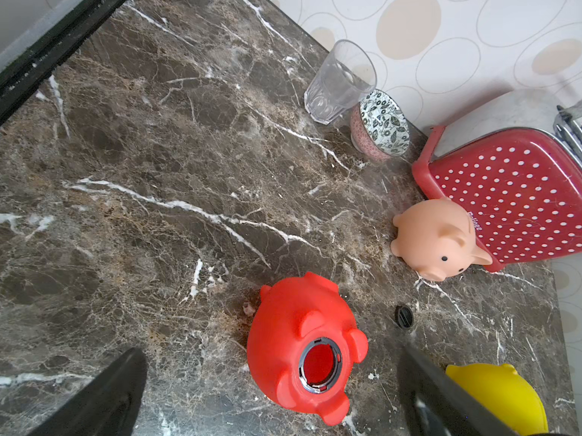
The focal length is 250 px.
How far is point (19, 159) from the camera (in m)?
0.24
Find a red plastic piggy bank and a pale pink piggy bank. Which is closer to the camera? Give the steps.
Red plastic piggy bank: at (307, 343), depth ≈ 21.7 cm
Pale pink piggy bank: at (436, 245), depth ≈ 36.2 cm
Compare the depths: 21.7 < 36.2
Closer to the camera: red plastic piggy bank
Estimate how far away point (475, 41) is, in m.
0.45
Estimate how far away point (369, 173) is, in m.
0.46
